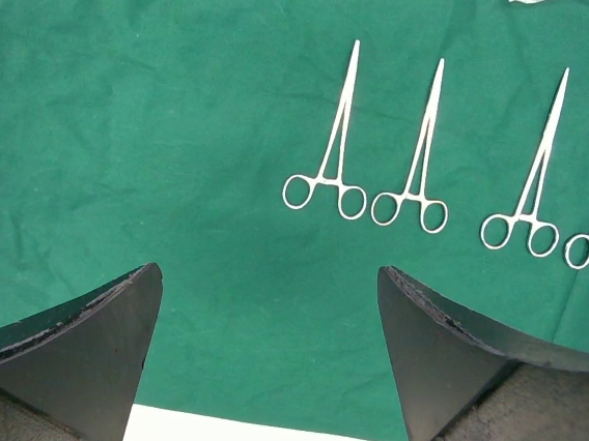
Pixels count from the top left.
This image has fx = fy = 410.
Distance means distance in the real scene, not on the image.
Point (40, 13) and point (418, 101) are 296 millimetres apart.
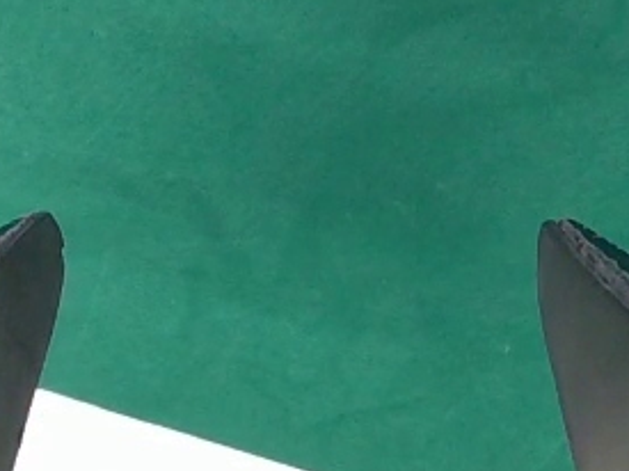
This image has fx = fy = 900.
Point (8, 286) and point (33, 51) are 173 millimetres apart.
